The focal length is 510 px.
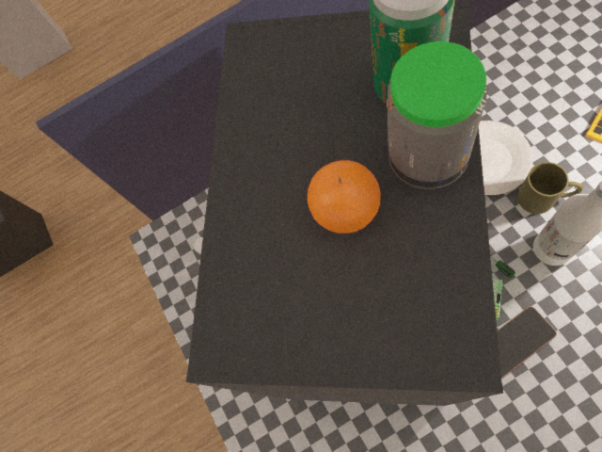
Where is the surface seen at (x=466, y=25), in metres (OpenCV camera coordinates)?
(0.191, -0.231, 0.591)

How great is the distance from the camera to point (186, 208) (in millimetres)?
1219

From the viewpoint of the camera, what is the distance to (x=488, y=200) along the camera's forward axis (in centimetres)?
110.0

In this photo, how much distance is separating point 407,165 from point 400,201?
52mm

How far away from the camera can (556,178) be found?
1.037m

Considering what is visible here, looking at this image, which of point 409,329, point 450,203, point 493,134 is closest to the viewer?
point 409,329

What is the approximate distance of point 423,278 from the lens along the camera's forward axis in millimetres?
499

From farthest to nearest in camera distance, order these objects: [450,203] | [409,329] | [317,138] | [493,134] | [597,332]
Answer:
[493,134], [597,332], [317,138], [450,203], [409,329]

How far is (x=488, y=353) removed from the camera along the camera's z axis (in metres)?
0.465

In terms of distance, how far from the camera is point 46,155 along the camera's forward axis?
8.205 ft

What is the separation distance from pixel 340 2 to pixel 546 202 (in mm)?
675

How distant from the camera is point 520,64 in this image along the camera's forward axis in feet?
3.938

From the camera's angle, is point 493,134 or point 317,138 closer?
point 317,138

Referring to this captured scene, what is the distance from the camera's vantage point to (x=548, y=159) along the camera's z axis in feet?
3.637

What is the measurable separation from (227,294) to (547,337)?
72.5 cm

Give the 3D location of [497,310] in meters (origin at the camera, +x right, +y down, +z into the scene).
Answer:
(0.345, 0.148, 0.897)

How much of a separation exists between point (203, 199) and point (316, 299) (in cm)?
76.5

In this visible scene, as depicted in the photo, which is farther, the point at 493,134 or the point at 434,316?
the point at 493,134

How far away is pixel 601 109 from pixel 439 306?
87.9 cm

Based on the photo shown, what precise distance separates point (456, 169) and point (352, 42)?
0.220 meters

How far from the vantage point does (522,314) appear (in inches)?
39.40

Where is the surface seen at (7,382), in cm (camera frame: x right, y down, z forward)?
(-122.3, 65.2, 212.6)
